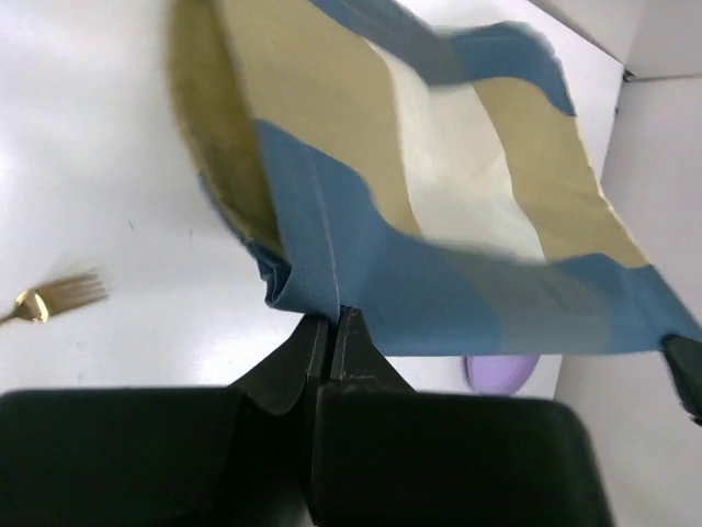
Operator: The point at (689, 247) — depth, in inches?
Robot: ~29.1 in
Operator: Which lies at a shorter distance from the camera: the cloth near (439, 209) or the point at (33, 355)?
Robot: the point at (33, 355)
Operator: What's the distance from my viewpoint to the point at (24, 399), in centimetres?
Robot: ~3.4 cm
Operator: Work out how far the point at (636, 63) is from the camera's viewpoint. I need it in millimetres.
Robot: ~720 mm
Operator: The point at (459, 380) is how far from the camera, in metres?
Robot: ~0.630 m
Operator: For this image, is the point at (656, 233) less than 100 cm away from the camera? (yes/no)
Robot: yes
